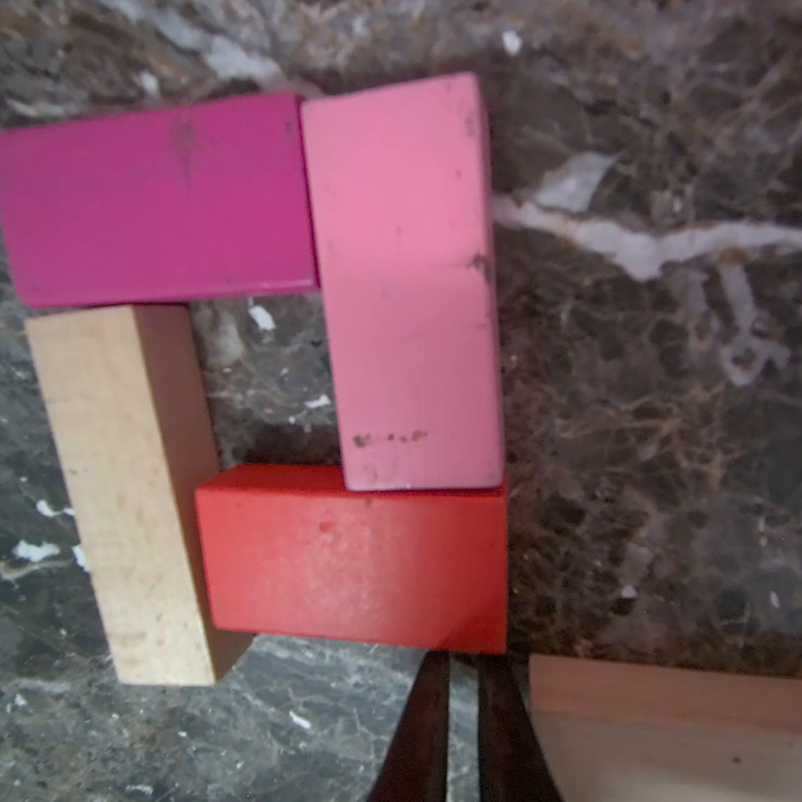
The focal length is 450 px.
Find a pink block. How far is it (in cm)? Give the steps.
Pixel: (395, 143)
Endpoints: (323, 297), (493, 278)
Span in pixels = sqrt((493 - 323)^2 + (297 - 278)^2) = 171 px
Actual span: about 2.9 cm
Distance from the camera = focal length * actual span / span in pixels = 450 * 2.9 / 171 = 7.6 cm
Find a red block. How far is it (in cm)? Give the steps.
Pixel: (325, 561)
Endpoints: (201, 541), (507, 569)
Span in pixels = sqrt((507 - 201)^2 + (569 - 541)^2) = 307 px
Actual span: about 6.0 cm
Distance from the camera = focal length * actual span / span in pixels = 450 * 6.0 / 307 = 8.8 cm
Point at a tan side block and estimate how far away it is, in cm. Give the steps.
Pixel: (115, 357)
Endpoints: (104, 308), (183, 684)
Span in pixels = sqrt((183 - 104)^2 + (684 - 308)^2) = 384 px
Actual span: about 7.5 cm
Distance from the camera = focal length * actual span / span in pixels = 450 * 7.5 / 384 = 8.8 cm
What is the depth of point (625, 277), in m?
0.082
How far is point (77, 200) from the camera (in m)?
0.079
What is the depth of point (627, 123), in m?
0.078
